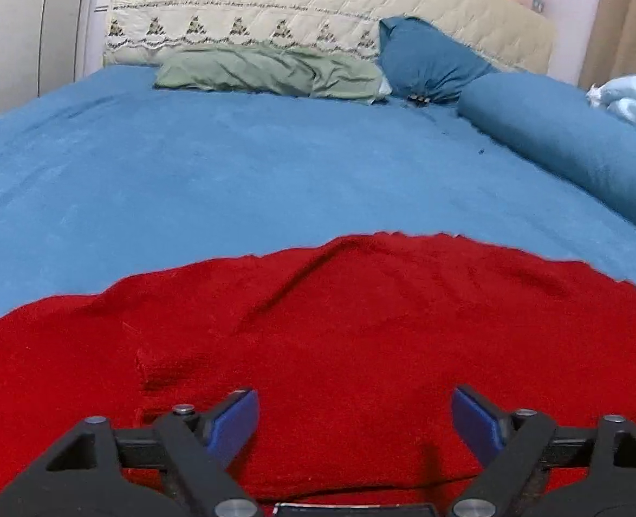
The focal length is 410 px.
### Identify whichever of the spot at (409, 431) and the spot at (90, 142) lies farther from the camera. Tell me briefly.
Farther: the spot at (90, 142)

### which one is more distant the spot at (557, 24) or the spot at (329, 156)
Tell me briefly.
The spot at (557, 24) is the farther one.

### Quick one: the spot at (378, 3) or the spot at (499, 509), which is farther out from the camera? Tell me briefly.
The spot at (378, 3), I'd say.

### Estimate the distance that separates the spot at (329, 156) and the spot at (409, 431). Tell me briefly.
Looks like 42.1 centimeters.

